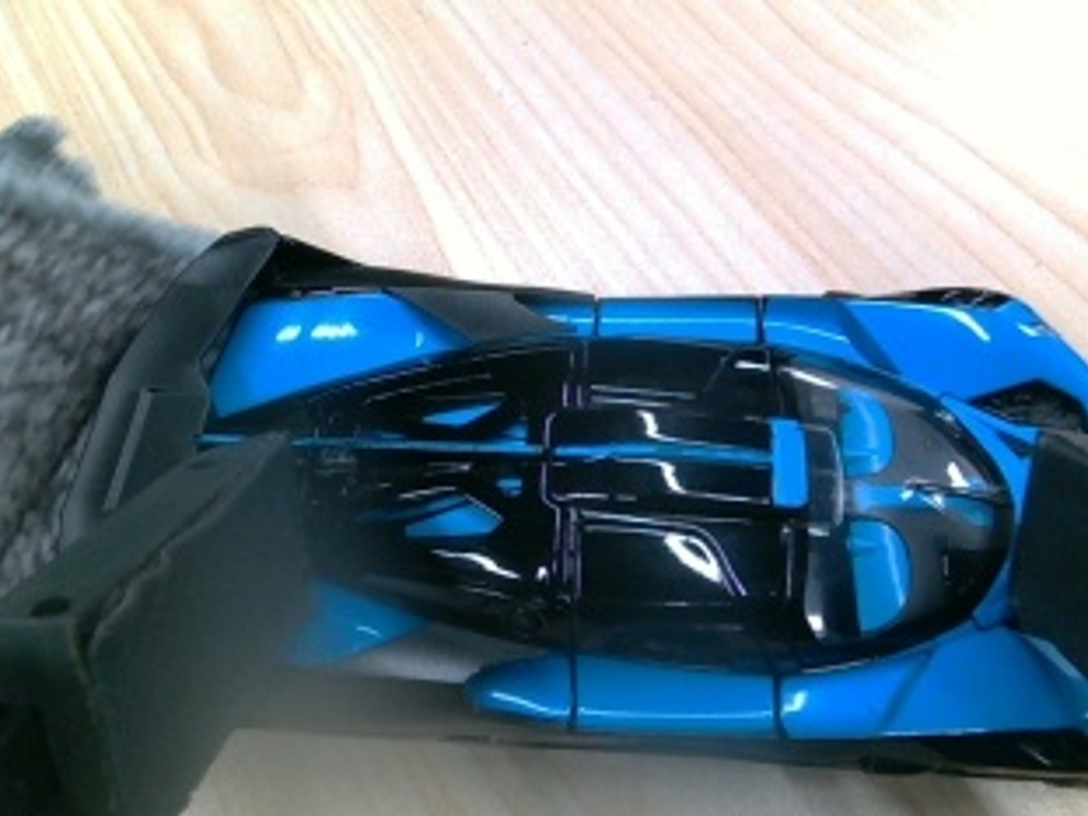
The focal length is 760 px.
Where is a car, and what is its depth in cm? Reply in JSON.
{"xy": [666, 513], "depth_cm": 9.1}
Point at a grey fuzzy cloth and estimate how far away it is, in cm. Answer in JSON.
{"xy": [12, 274], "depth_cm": 9.8}
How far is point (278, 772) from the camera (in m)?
0.110
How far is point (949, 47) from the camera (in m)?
0.174
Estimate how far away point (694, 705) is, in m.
0.091
